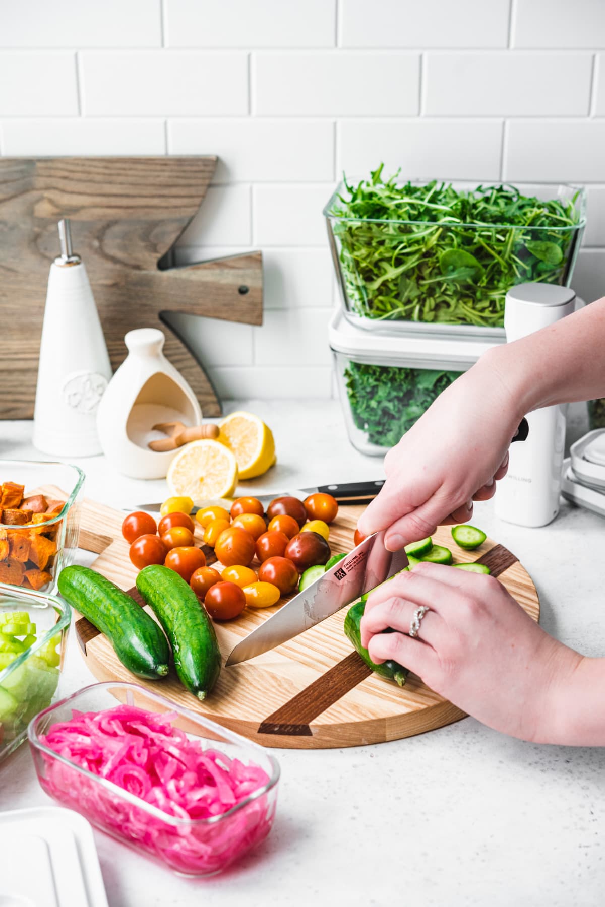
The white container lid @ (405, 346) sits 4.3 feet from the camera.
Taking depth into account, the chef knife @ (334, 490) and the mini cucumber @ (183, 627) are 0.9 feet apart.
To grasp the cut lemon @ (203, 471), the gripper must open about 0.2 feet.
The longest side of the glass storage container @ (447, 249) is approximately 0.8 feet.
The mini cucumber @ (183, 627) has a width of 0.1 feet.
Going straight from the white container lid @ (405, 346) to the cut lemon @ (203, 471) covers 0.7 feet.
